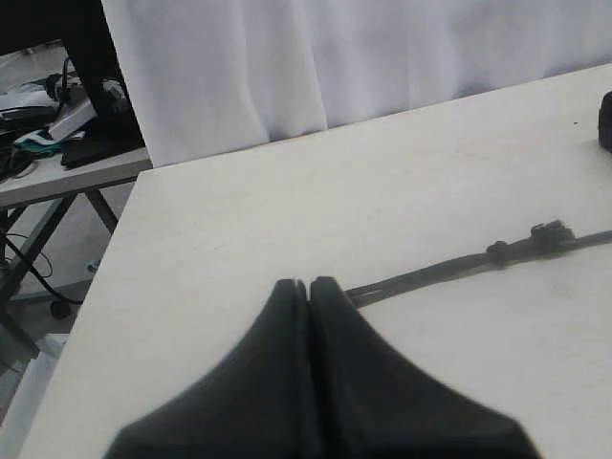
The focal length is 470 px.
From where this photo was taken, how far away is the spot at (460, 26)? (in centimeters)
63.8 cm
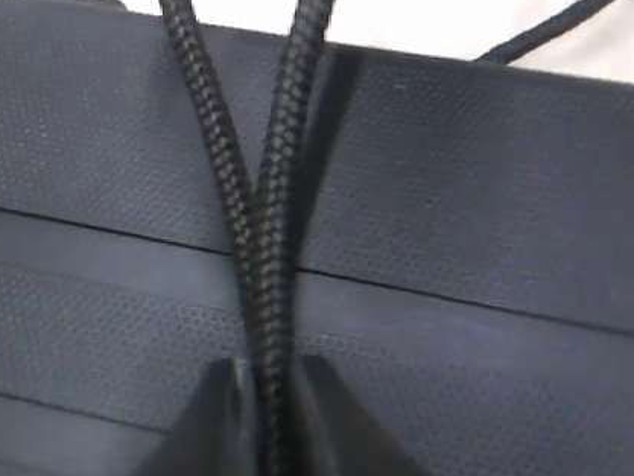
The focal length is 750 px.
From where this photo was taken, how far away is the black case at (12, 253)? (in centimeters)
13.3 cm
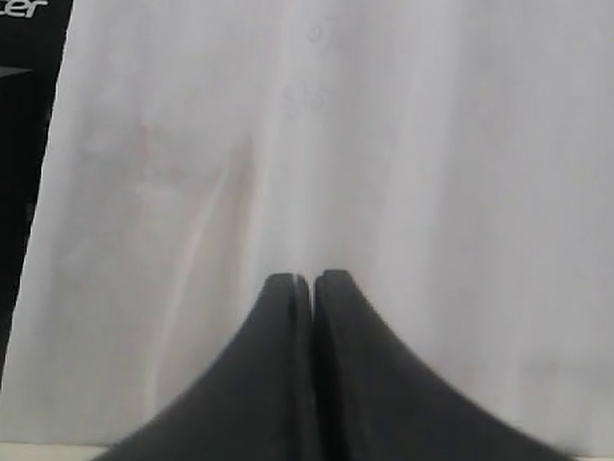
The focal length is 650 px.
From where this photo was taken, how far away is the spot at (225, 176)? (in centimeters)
68.1 cm
